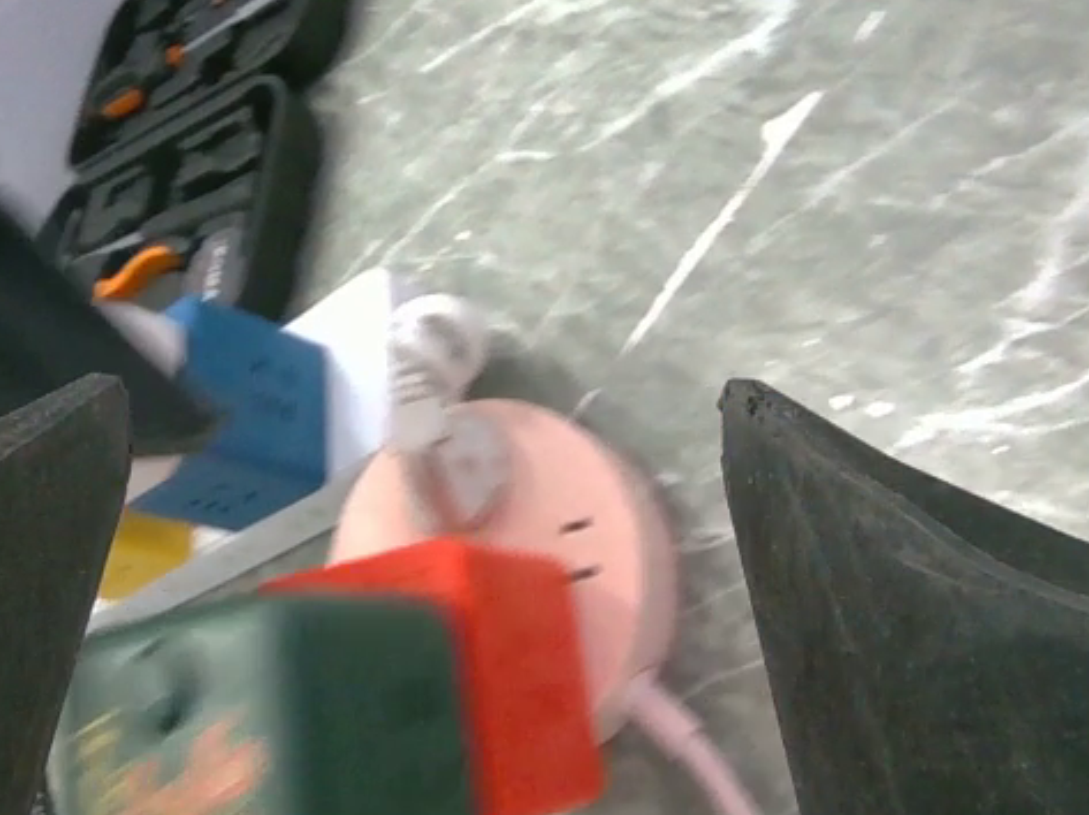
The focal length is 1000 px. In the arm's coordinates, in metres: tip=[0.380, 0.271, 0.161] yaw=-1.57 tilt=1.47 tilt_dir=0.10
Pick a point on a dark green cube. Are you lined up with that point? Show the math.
Dark green cube: at (261, 710)
Where the gripper would land if lowered vertically: (858, 593)
Gap right in the picture ≈ -0.043 m
Gap up in the picture ≈ -0.039 m
Picture right, in the arm's axes = (cos(yaw), sin(yaw)) = (cos(-1.57), sin(-1.57)) = (0.001, -1.000)
Picture up, in the arm's axes = (-sin(yaw), cos(yaw)) = (1.000, 0.001)
Move = gap right × picture right + gap up × picture up = -0.043 × (0.001, -1.000) + (-0.039) × (1.000, 0.001) = (-0.039, 0.043) m
New position = tip + move = (0.380, 0.271) + (-0.039, 0.043) = (0.341, 0.314) m
Distance to move = √((-0.039)² + 0.043²) = 0.058 m
Lined up (within 0.02 m)? 0.058 ≥ 0.02, so no
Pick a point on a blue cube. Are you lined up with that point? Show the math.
Blue cube: at (256, 369)
Where the gripper would land if lowered vertically: (858, 593)
Gap right in the picture ≈ -0.163 m
Gap up in the picture ≈ 0.090 m
Picture right, in the arm's axes = (cos(yaw), sin(yaw)) = (cos(-1.57), sin(-1.57)) = (0.001, -1.000)
Picture up, in the arm's axes = (-sin(yaw), cos(yaw)) = (1.000, 0.001)
Move = gap right × picture right + gap up × picture up = -0.163 × (0.001, -1.000) + 0.090 × (1.000, 0.001) = (0.090, 0.163) m
New position = tip + move = (0.380, 0.271) + (0.090, 0.163) = (0.470, 0.434) m
Distance to move = √(0.090² + 0.163²) = 0.186 m
Lined up (within 0.02 m)? 0.186 ≥ 0.02, so no
